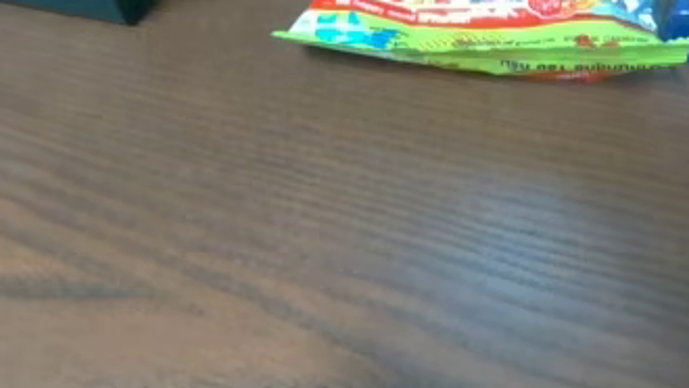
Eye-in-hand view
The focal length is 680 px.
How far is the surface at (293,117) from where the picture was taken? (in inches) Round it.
Approx. 10 inches.
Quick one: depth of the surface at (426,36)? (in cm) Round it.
Approx. 25 centimetres.
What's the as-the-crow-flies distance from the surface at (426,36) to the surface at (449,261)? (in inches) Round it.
Approx. 3 inches.
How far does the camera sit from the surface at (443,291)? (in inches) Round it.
Approx. 8 inches.
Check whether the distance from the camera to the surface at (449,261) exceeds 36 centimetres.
No.
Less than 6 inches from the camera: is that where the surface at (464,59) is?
No.
